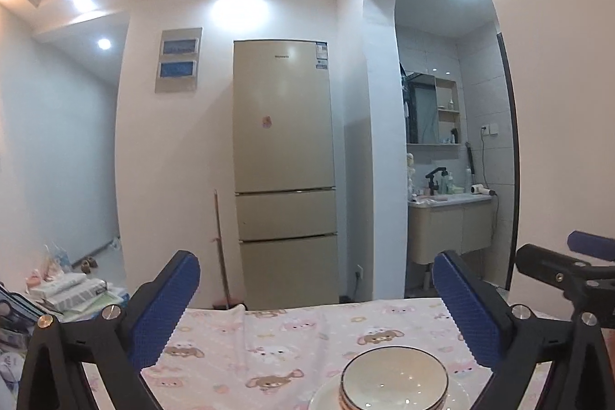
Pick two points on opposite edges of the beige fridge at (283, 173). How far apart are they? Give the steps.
Actual span ≈ 51.0 cm
Endpoints: (234, 176), (334, 171)
Span in the image = sqrt((334 - 234)^2 + (176 - 171)^2) = 100 px
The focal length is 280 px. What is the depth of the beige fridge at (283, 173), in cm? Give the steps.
Depth = focal length * actual span / span in the image = 280 * 51.0 / 100 = 142.8 cm
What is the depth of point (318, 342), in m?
0.480
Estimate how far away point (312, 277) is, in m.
1.434
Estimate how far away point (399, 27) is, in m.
2.169
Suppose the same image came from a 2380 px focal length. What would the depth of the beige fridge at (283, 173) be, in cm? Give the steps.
Depth = focal length * actual span / span in the image = 2380 * 51.0 / 100 = 1213.8 cm
